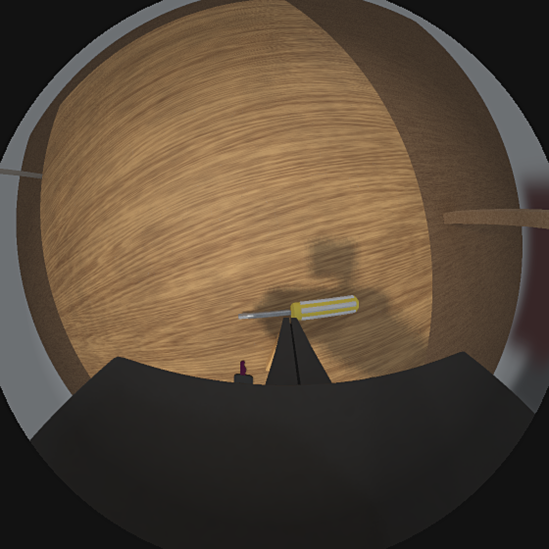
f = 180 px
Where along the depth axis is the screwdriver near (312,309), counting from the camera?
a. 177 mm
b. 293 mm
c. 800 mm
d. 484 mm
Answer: a
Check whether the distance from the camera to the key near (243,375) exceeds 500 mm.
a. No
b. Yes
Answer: a
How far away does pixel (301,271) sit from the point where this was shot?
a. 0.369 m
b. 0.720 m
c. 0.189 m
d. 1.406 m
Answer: c
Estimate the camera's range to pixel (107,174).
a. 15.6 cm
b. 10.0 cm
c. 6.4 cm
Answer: a
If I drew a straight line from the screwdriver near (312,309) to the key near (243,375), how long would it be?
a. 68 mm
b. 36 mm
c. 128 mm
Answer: c
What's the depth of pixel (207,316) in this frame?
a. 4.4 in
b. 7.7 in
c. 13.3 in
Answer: b
